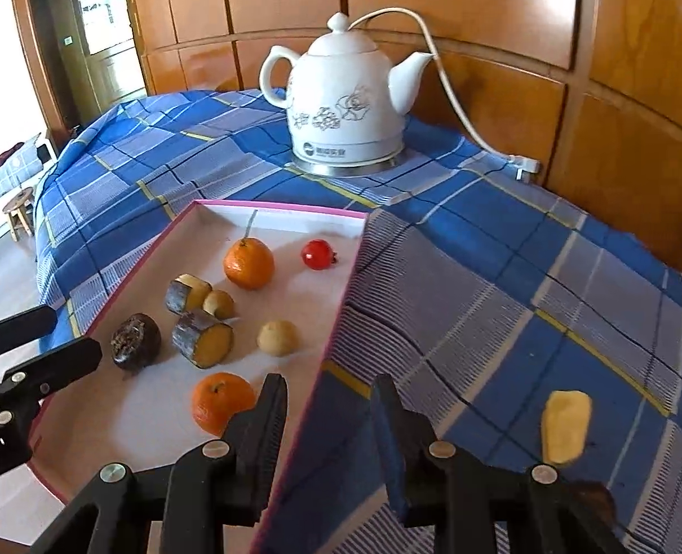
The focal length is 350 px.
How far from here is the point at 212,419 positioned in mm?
171

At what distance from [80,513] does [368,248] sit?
287mm

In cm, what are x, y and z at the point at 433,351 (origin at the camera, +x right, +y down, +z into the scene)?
(6.5, 5.2, 23.1)

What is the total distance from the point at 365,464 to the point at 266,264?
0.166m

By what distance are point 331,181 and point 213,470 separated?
36.4 centimetres

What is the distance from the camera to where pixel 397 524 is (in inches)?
5.83

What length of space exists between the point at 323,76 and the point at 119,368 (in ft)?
1.154

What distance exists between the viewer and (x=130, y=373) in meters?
0.222

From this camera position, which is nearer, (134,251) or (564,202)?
(134,251)

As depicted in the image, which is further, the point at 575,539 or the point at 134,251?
the point at 134,251

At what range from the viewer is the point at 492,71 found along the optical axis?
374mm

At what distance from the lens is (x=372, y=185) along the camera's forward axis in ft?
1.267

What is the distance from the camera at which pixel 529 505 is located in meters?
0.054

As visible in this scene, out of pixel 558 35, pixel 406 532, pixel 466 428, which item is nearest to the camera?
pixel 406 532

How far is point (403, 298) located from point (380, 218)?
104 millimetres

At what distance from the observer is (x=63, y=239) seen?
1.126 ft

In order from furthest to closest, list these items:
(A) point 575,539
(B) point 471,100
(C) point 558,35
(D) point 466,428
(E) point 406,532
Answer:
(B) point 471,100
(C) point 558,35
(D) point 466,428
(E) point 406,532
(A) point 575,539

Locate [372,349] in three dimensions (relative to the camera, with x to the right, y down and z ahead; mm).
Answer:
(21, 48, 226)

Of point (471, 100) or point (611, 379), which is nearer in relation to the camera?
point (611, 379)

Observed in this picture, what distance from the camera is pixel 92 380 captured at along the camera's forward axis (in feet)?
0.704

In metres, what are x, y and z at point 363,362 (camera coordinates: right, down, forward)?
(0.015, 0.056, 0.221)

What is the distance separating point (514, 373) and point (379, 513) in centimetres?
13.9

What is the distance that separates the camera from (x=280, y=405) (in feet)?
0.326
